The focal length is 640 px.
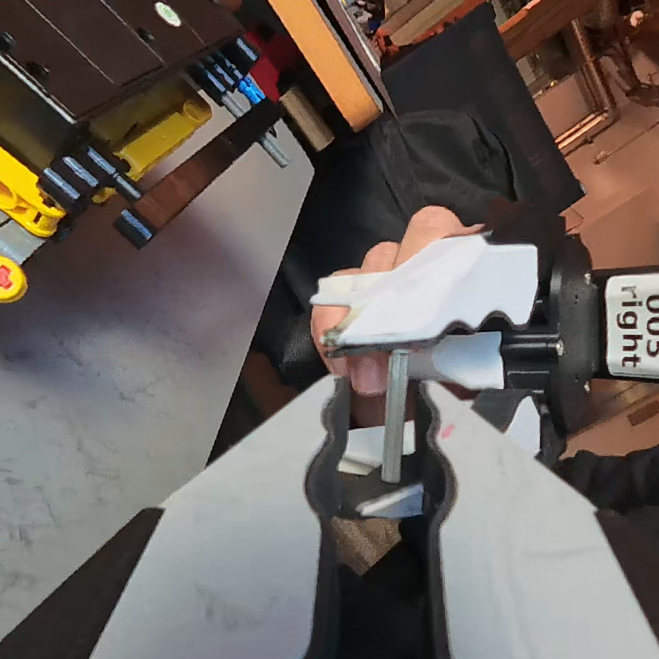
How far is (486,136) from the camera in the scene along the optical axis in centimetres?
120.3

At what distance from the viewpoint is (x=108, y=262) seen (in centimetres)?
23.2

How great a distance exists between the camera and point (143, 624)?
0.073 metres

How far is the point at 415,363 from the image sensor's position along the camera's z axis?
0.231m
